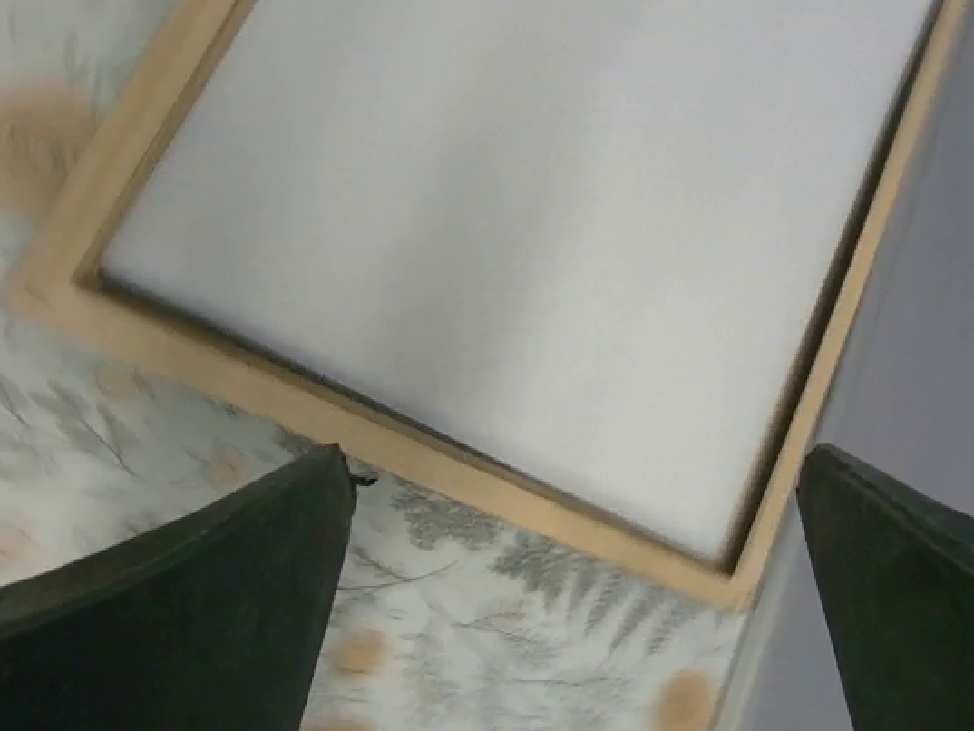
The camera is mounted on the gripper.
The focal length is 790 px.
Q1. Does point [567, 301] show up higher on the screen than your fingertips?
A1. yes

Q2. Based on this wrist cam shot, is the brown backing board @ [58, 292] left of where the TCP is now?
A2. yes

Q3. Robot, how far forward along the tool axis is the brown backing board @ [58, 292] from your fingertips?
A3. 9.0 centimeters

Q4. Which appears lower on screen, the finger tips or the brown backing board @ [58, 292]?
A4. the finger tips

